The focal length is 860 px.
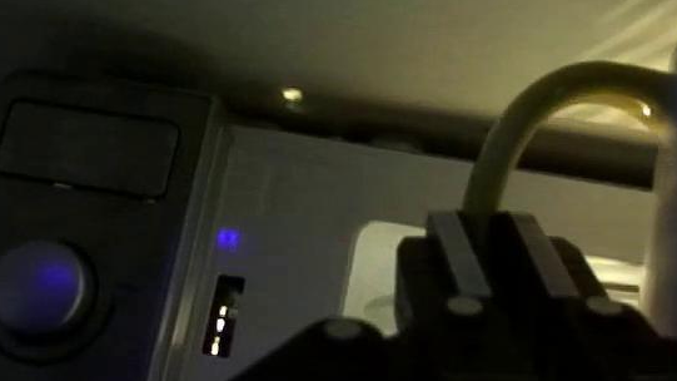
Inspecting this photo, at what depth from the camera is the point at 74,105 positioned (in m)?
0.287

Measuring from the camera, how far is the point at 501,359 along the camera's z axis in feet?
0.374

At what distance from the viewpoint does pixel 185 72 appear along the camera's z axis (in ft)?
1.024

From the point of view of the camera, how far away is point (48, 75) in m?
0.290

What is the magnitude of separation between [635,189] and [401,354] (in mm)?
236

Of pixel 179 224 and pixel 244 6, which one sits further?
pixel 179 224

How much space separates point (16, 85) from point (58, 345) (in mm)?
90

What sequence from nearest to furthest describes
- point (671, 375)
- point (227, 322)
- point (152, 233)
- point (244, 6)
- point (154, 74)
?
point (671, 375) < point (244, 6) < point (152, 233) < point (227, 322) < point (154, 74)

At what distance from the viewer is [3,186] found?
0.916ft

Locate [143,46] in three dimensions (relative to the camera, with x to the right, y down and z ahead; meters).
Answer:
(-0.068, -0.050, 0.295)

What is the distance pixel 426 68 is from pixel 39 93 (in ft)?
0.430

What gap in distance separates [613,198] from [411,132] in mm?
77

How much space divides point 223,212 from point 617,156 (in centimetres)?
14.3

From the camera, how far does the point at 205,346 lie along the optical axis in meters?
0.292

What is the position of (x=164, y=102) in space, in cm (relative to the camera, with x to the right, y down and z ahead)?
(-5.9, -3.0, 28.6)

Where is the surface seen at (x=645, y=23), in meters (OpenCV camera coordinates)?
(0.079, -0.043, 0.221)

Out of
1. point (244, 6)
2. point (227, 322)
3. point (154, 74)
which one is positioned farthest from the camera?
point (154, 74)

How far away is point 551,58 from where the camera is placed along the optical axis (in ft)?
0.819

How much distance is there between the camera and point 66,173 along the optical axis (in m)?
0.280

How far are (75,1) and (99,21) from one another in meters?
0.012

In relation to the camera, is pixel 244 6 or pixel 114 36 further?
pixel 114 36

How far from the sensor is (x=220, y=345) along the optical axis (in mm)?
292
